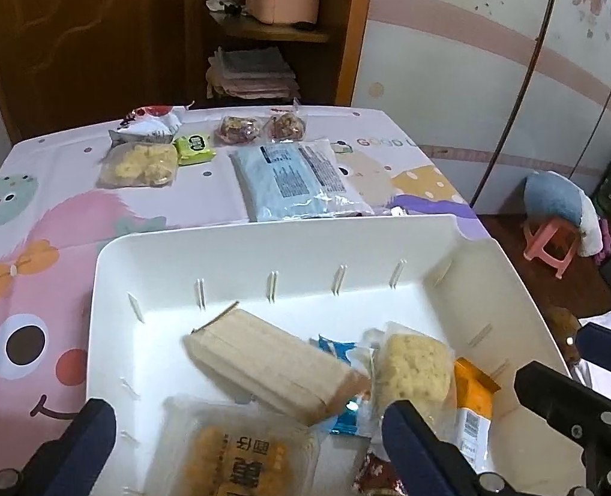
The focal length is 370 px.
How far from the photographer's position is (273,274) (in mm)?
297

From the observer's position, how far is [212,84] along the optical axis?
1.249 m

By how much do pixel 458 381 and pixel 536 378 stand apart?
0.538ft

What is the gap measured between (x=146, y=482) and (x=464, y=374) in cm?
25.5

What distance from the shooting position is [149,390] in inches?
9.54

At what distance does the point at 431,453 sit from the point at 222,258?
8.60 inches

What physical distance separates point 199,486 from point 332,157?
389 millimetres

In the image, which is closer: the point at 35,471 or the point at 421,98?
the point at 35,471

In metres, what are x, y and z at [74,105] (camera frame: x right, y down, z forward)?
(-0.961, -0.670, 1.305)

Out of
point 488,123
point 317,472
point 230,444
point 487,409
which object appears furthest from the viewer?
point 488,123

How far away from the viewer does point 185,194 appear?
40.8 centimetres

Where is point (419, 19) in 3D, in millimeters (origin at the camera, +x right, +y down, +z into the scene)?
(360, -679, 903)

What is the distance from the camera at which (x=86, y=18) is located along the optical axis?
1.063 metres

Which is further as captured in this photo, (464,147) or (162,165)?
(464,147)

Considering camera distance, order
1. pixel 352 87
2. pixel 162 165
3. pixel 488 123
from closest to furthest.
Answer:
pixel 162 165, pixel 352 87, pixel 488 123

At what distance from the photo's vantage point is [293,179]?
0.410 metres

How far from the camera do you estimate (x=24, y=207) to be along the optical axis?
365mm

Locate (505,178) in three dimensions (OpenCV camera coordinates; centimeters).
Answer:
(93.4, -35.0, 152.5)

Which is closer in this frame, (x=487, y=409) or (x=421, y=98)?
(x=487, y=409)

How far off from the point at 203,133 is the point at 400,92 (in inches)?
31.47

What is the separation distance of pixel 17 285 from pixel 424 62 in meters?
1.170

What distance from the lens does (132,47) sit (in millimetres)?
1237

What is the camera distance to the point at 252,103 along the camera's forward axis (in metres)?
1.204
